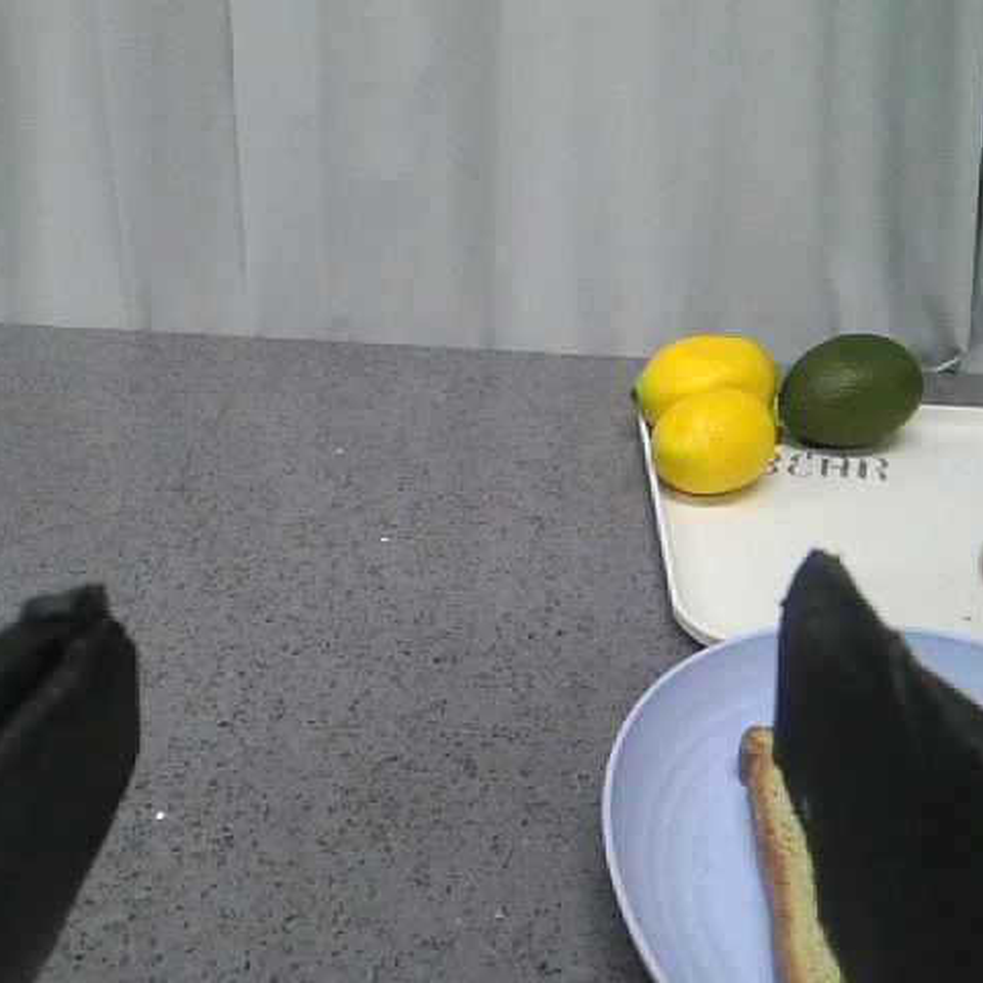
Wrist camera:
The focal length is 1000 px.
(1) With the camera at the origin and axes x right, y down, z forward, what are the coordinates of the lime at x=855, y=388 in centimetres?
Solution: (21.5, -3.3, 57.9)
